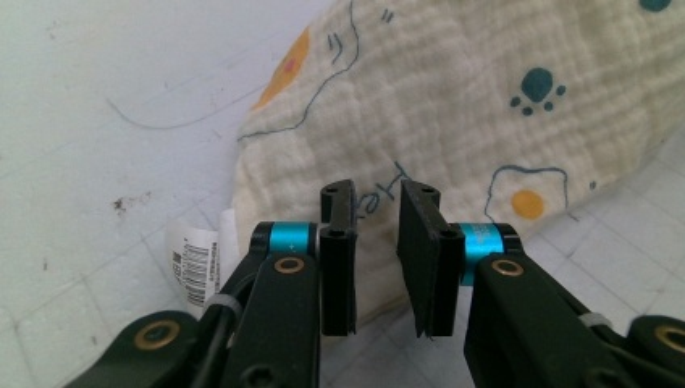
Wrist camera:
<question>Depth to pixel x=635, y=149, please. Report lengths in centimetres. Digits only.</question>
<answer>12.2</answer>
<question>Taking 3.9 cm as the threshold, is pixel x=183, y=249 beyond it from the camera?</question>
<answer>Yes</answer>
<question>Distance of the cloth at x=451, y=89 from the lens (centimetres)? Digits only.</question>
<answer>11.3</answer>
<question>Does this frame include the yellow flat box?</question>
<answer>No</answer>
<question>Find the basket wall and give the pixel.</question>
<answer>Not found</answer>
